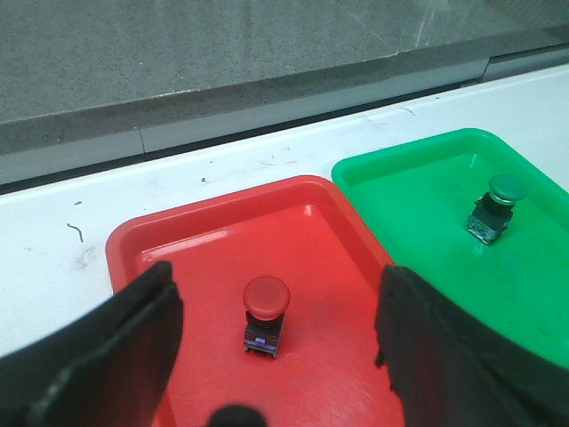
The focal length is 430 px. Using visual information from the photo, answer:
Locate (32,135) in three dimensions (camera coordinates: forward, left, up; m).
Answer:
(0.478, 0.275, 0.063)

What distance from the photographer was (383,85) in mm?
658

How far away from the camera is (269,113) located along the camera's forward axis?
61.0cm

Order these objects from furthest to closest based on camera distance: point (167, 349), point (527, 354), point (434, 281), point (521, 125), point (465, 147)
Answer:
point (521, 125) → point (465, 147) → point (434, 281) → point (167, 349) → point (527, 354)

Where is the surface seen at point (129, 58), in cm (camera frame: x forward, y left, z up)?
(56.4, 20.0, 17.4)

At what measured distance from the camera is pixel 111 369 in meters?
0.08

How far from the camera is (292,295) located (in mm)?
437

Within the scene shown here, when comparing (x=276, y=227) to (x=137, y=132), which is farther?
(x=137, y=132)

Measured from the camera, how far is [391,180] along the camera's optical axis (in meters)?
0.57

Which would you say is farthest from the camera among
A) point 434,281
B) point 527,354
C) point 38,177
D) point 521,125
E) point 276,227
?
point 521,125

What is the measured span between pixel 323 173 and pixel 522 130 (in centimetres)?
32.9

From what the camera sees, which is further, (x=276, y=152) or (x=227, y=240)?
(x=276, y=152)

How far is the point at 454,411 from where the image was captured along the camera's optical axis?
79 millimetres

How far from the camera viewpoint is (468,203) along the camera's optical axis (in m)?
0.55

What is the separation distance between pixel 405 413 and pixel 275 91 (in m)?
0.51

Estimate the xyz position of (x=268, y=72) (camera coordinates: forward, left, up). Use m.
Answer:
(0.562, 0.021, 0.156)

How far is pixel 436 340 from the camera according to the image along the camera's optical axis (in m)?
0.09

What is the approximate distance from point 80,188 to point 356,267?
34.0 centimetres

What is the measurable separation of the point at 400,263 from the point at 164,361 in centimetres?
38.2

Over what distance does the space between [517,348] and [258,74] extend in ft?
1.71

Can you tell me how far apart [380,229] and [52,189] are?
0.39 metres

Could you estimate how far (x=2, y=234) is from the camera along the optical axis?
1.551 ft

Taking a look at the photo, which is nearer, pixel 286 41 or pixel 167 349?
pixel 167 349
